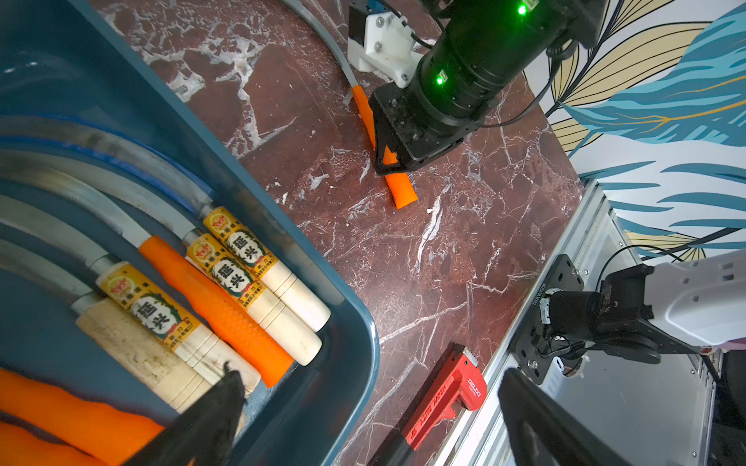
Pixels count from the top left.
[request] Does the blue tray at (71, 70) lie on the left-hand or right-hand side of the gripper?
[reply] Left
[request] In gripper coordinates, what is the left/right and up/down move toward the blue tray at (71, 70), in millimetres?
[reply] 224 millimetres to the left and 102 millimetres up
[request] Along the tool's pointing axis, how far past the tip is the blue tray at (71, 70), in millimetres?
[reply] 162 millimetres
